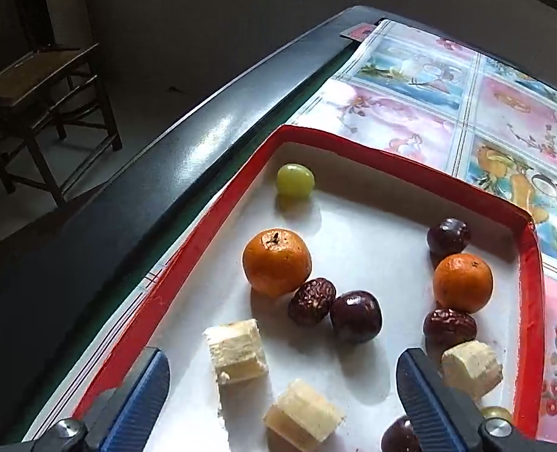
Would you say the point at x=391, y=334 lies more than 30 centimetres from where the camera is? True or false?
False
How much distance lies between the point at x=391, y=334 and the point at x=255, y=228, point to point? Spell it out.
Eleven centimetres
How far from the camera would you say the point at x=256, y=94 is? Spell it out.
Thirty-five centimetres
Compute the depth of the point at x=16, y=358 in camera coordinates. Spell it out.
Seventeen centimetres
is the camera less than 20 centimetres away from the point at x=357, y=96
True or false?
False
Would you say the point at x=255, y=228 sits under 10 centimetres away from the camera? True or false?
False
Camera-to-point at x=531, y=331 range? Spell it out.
Eighteen centimetres
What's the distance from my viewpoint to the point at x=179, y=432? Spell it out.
Sixteen centimetres
